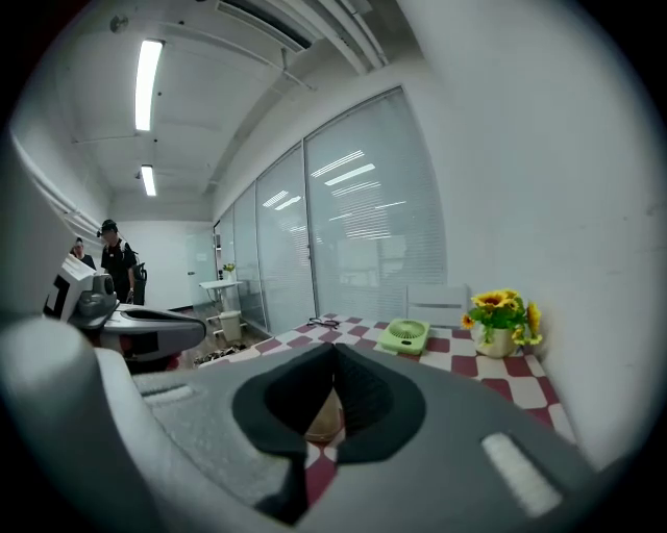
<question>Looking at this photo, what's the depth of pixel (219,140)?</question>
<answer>Approximately 80.5 inches</answer>
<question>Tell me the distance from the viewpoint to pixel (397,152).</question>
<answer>Approximately 35.4 inches</answer>
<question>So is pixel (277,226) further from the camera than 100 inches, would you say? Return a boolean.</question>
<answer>False</answer>
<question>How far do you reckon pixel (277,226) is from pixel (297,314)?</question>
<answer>Approximately 41.1 inches</answer>
